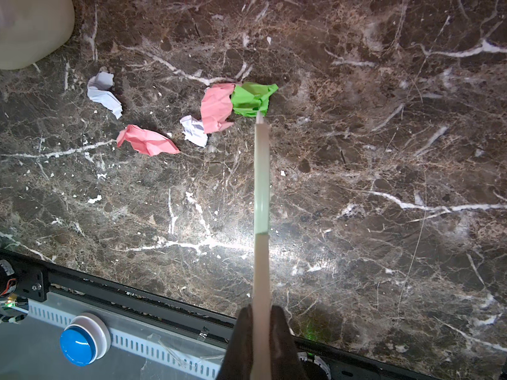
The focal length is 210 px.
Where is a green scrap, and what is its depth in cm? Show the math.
Position in the image: (251, 94)
Endpoints: (230, 98), (268, 100)
Size in pixels = sqrt((268 - 230)^2 + (100 - 98)^2) = 38 px
Actual size: about 5.0 cm
Distance = focal length * actual size / size in pixels = 210 * 5.0 / 38 = 27.6 cm
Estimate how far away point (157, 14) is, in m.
0.293
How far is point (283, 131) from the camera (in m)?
0.283
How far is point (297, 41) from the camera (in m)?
0.262
